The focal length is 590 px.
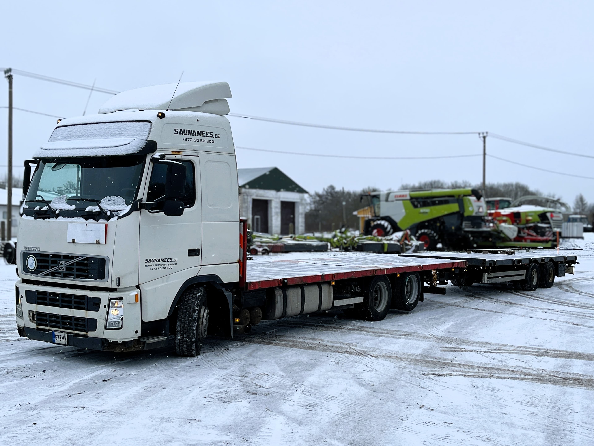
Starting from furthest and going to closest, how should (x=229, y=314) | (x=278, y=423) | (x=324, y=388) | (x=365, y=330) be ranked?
(x=365, y=330) → (x=229, y=314) → (x=324, y=388) → (x=278, y=423)

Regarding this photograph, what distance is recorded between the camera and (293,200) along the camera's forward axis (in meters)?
51.4

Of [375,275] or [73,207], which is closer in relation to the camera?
[73,207]

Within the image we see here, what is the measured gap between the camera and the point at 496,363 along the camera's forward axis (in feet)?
25.2

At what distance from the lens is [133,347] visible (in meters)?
6.95

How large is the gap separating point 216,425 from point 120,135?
377 cm

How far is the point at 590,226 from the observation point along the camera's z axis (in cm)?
6538

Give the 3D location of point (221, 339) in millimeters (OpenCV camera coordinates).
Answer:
(-1159, 1788, 9070)

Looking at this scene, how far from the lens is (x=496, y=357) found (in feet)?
26.5

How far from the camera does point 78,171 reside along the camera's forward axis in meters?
7.20

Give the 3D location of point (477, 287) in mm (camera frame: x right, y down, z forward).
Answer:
(5198, 1849, 16953)

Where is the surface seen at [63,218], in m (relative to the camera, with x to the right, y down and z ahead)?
(-2.77, -0.06, 6.98)

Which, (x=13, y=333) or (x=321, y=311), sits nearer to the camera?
(x=13, y=333)

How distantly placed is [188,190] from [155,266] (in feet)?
3.42

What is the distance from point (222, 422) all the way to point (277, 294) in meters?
3.56

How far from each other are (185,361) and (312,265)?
4.19 m

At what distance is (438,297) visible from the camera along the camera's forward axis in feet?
47.6

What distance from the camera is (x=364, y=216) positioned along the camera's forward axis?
120 ft

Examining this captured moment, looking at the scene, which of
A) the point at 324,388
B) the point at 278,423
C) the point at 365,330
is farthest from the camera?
the point at 365,330

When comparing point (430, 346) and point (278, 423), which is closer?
point (278, 423)

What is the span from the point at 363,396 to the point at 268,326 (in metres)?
4.17

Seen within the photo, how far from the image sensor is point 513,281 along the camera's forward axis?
15766 mm

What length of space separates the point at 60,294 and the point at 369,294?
18.0ft
